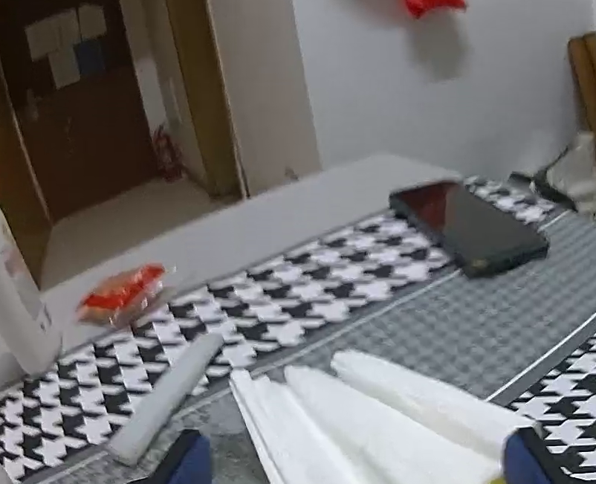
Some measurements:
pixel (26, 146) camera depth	3221 millimetres
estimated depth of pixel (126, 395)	282 millimetres
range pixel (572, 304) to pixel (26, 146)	3915 millimetres
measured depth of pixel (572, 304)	265 millimetres
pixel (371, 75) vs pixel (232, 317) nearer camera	Pixel (232, 317)
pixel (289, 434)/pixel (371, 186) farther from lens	Pixel (371, 186)
